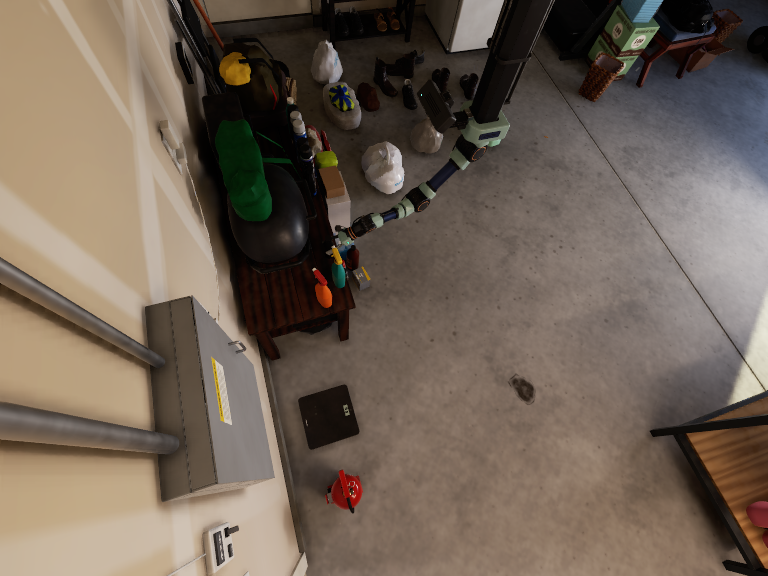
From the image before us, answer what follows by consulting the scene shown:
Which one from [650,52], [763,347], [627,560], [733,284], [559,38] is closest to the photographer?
[627,560]

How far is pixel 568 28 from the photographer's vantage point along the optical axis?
3754 mm

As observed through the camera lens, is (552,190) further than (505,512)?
Yes

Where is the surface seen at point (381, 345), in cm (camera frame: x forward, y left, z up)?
(252.9, 1.6, -36.9)

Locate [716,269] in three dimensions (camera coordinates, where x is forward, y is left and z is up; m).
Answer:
(3.018, -2.549, 0.142)

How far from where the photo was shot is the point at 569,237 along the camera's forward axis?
302.1 centimetres

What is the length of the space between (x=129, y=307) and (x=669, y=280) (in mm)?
3410

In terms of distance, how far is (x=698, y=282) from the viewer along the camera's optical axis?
9.687 feet

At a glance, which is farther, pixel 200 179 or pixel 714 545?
pixel 714 545

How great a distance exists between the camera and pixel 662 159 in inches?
136.48

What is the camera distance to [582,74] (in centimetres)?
386.3

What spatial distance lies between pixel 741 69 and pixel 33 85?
5897mm

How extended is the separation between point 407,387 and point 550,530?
3.579 feet

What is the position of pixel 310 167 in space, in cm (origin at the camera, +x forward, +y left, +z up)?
(202.2, 37.8, 61.9)

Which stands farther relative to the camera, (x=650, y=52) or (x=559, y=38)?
(x=650, y=52)

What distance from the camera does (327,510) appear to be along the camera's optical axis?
2.118 meters

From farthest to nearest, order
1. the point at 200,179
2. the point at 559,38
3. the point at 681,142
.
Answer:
the point at 559,38
the point at 681,142
the point at 200,179

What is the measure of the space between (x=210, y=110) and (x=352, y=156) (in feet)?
4.493

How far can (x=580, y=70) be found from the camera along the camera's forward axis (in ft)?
12.750

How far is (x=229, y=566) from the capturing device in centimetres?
93.3

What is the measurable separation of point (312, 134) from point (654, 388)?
9.052ft

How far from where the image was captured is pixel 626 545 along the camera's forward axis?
2175 mm

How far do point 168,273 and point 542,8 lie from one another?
4.546 ft
